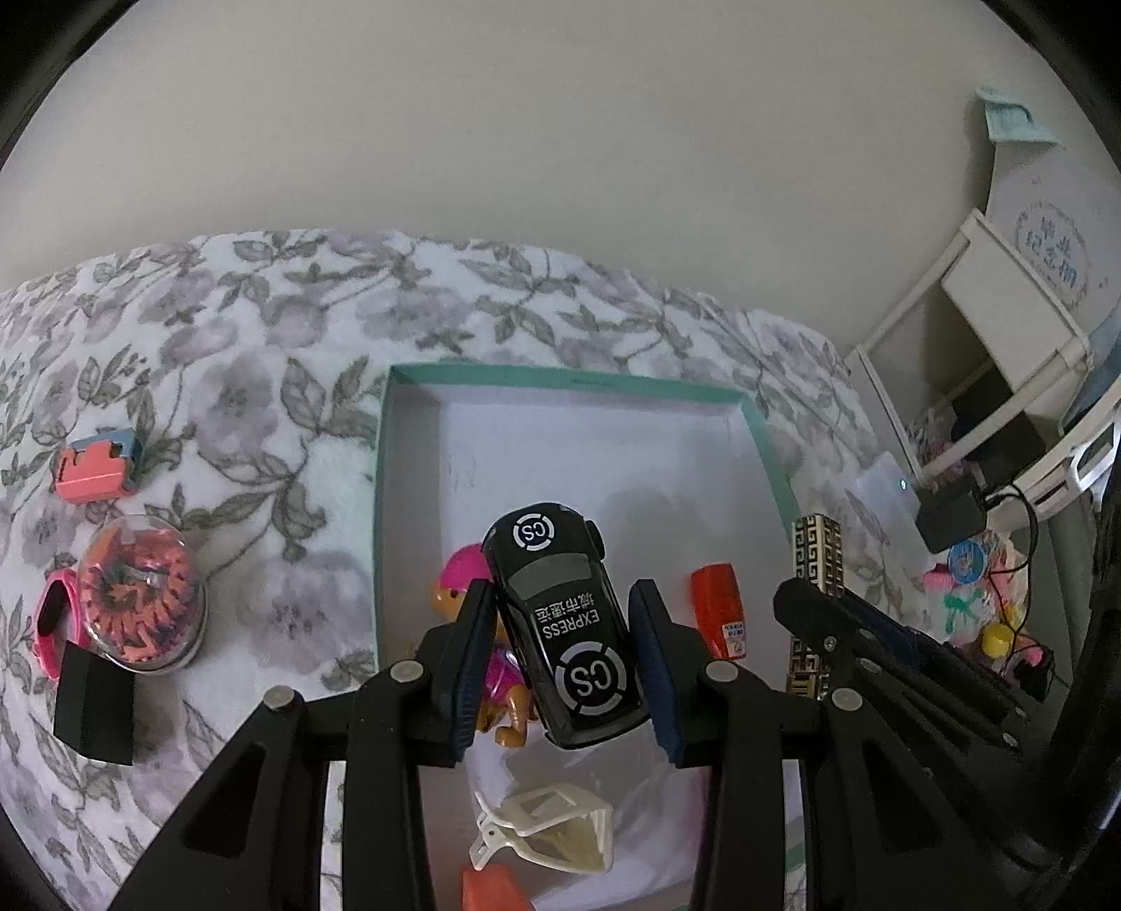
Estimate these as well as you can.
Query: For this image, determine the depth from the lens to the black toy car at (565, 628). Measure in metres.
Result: The black toy car at (565, 628) sits about 0.103 m away.
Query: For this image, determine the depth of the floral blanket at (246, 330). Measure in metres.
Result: The floral blanket at (246, 330) sits about 0.221 m away.
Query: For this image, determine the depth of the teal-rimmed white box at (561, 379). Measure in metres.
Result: The teal-rimmed white box at (561, 379) sits about 0.238 m away.
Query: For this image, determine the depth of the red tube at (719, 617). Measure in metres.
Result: The red tube at (719, 617) sits about 0.198 m away.
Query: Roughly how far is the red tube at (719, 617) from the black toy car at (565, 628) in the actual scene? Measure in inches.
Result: Roughly 5.0 in.
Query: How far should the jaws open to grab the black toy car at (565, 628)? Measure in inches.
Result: Looks like 1.2 in.
